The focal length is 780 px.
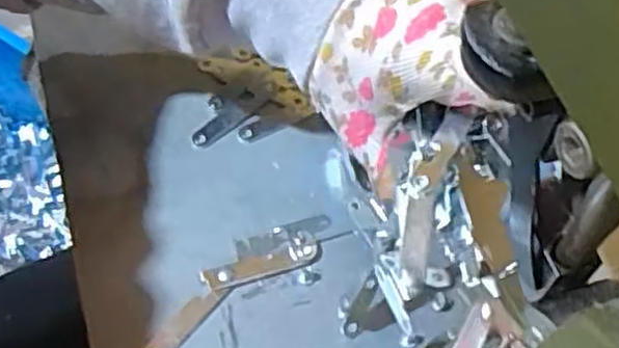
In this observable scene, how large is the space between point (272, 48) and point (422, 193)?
0.302 ft

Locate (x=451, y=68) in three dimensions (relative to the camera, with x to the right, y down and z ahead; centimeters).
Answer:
(5.1, -3.8, 27.7)

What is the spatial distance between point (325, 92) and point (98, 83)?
5.95 inches

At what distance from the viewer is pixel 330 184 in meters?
0.386

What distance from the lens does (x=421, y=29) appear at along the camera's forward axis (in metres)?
0.285

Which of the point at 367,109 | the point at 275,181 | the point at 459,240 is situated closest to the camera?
the point at 459,240

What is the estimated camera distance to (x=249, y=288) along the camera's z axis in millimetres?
358

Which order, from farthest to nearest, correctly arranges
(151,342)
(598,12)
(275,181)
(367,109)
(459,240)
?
(275,181) > (151,342) > (367,109) > (459,240) > (598,12)

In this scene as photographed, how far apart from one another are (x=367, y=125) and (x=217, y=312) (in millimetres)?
110

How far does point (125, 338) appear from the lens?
0.343 metres

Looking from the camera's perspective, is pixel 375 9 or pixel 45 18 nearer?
pixel 375 9

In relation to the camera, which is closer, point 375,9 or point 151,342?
point 375,9

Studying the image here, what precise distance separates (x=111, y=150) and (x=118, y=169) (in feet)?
0.039

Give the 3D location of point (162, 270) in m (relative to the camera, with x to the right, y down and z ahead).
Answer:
(-0.066, 0.044, 0.360)

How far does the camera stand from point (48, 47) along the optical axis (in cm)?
42.3

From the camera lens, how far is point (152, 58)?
0.423 meters

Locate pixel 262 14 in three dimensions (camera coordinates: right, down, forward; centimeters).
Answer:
(-1.9, -6.5, 31.8)

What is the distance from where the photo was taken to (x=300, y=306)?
0.356 m

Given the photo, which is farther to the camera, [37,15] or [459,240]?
[37,15]

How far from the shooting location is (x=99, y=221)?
0.372 meters

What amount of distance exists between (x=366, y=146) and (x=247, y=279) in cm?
8.9

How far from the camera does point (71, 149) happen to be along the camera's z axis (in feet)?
1.288
